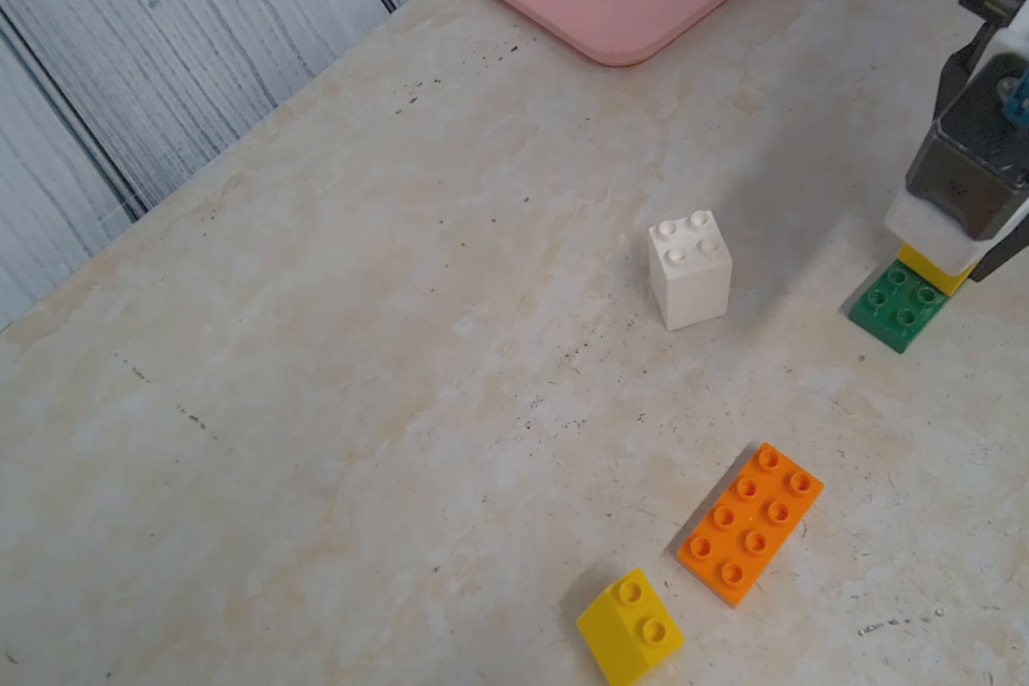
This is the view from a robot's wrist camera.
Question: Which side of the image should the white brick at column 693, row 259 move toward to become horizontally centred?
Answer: left

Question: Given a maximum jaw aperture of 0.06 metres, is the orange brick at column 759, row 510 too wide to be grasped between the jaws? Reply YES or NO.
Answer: NO.

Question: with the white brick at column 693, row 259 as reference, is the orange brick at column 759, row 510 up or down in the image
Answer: down

